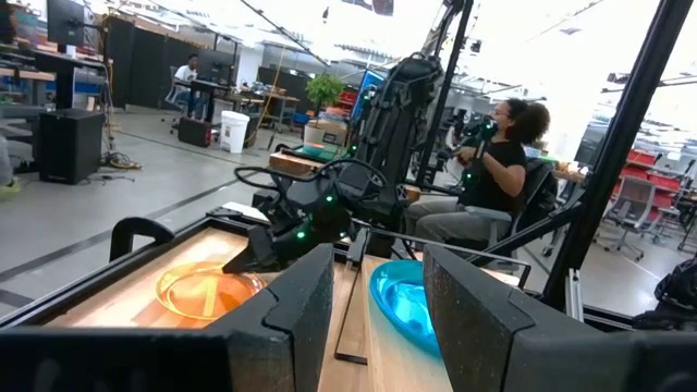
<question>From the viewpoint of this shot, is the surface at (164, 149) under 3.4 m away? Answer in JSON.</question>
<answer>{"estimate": false}</answer>
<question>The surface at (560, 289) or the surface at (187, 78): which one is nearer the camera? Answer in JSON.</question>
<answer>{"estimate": "surface at (560, 289)"}</answer>
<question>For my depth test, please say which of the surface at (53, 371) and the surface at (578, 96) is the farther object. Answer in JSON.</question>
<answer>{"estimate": "surface at (578, 96)"}</answer>
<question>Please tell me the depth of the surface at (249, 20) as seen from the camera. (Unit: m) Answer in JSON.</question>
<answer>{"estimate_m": 5.43}</answer>
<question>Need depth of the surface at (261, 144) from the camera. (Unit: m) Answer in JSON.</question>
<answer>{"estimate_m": 6.10}</answer>
